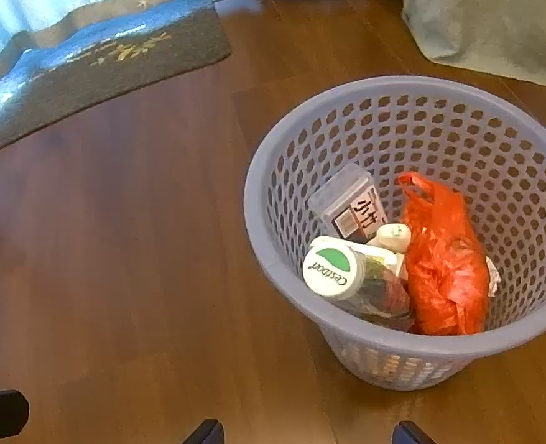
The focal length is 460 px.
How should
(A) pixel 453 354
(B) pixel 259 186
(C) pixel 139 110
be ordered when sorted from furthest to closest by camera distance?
(C) pixel 139 110, (B) pixel 259 186, (A) pixel 453 354

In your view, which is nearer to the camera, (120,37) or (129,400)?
(129,400)

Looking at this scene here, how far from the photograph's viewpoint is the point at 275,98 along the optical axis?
0.704 m

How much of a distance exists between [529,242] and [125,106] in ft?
2.165

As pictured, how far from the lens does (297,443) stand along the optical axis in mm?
403

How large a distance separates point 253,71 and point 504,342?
2.092 feet

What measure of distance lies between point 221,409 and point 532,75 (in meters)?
0.717

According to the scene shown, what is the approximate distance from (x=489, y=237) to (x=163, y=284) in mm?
362

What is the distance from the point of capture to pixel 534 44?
0.650 m

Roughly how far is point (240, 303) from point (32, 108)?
2.117 ft

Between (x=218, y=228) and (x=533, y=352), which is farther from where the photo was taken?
(x=218, y=228)

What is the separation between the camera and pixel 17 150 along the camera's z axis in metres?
0.762

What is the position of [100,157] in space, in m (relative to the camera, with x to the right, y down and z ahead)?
(-0.267, -0.111, 0.694)

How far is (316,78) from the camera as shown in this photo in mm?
724

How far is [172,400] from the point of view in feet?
1.465

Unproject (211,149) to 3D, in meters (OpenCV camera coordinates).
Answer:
(-0.087, -0.105, 0.657)

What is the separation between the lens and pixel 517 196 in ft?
1.206

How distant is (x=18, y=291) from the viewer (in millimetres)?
566

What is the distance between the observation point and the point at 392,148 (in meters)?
0.415

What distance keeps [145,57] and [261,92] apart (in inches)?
11.26

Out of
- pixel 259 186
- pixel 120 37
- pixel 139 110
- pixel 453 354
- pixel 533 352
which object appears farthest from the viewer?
pixel 120 37

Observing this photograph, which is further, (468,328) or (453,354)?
(468,328)

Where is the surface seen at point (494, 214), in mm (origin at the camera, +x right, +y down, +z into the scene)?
(204, -16, 399)
